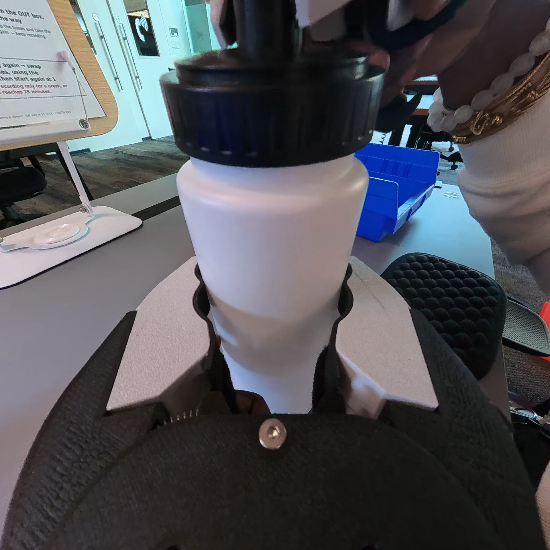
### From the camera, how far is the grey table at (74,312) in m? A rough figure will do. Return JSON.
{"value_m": 0.27}

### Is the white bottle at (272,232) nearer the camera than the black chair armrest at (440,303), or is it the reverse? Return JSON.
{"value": "white bottle"}

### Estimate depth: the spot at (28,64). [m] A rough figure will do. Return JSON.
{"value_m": 0.30}

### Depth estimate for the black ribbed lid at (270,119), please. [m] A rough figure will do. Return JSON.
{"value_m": 0.05}

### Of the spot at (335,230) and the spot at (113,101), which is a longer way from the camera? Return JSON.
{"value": "spot at (113,101)"}

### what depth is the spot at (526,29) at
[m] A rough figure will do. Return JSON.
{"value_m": 0.13}

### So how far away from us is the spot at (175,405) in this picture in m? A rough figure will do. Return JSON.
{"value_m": 0.06}

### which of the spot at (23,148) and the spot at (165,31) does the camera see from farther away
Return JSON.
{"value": "spot at (165,31)"}

